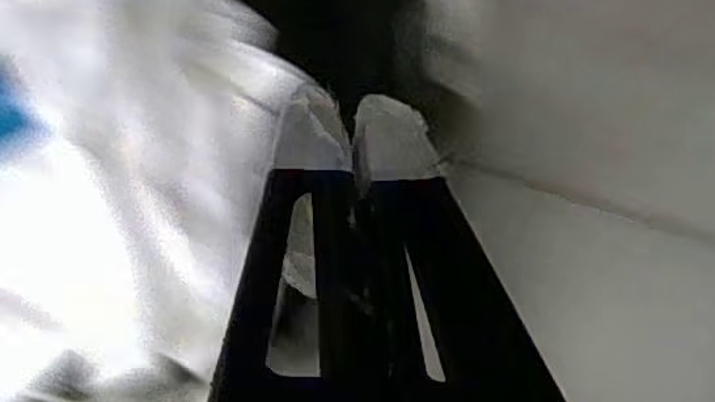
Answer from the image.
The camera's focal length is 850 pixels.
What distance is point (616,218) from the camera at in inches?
27.8 inches
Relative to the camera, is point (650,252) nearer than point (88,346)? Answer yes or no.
no
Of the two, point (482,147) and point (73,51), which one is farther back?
point (482,147)
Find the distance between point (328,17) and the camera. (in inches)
15.7 inches
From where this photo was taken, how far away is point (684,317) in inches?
27.3 inches
